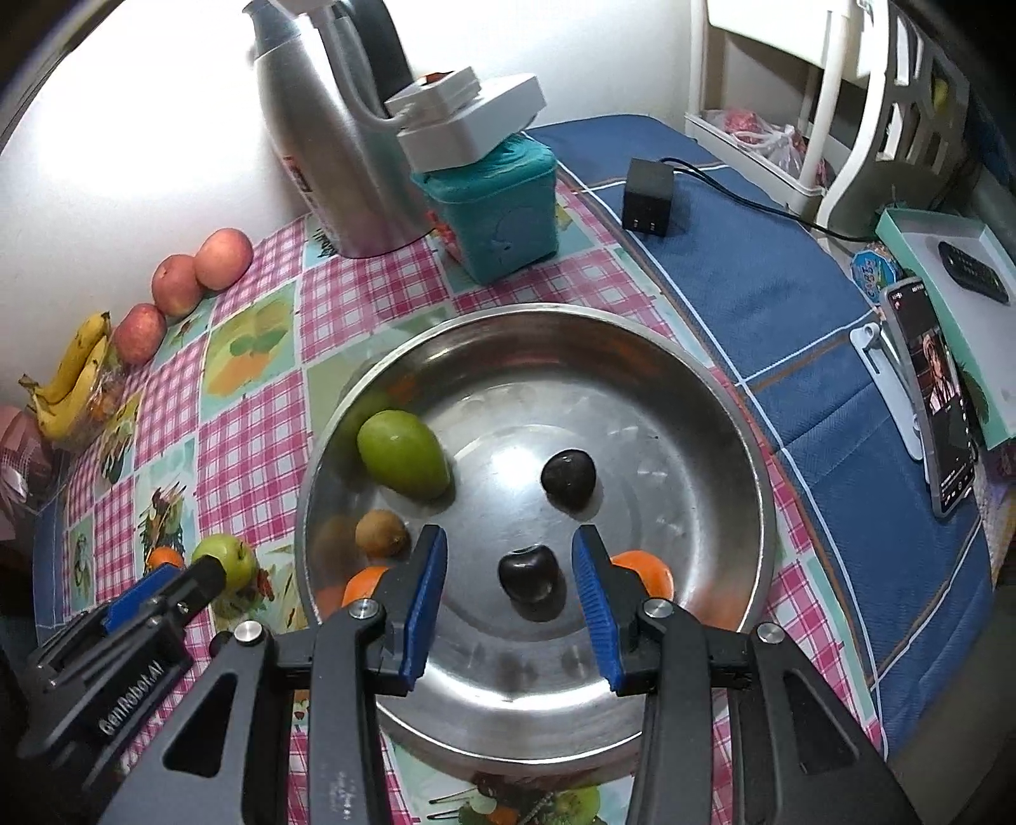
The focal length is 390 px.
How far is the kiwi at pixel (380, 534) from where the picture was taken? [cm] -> Its depth is about 18.9 cm.
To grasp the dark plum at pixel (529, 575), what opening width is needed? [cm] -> Just about 2.8 cm.
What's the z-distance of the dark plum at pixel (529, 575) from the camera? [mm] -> 164 mm from the camera.
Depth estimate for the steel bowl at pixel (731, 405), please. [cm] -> Roughly 16.7 cm from the viewpoint.
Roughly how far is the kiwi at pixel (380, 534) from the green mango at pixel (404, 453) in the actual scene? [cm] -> It comes to 4.4 cm.
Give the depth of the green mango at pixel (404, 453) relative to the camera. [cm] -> Its depth is about 18.7 cm.
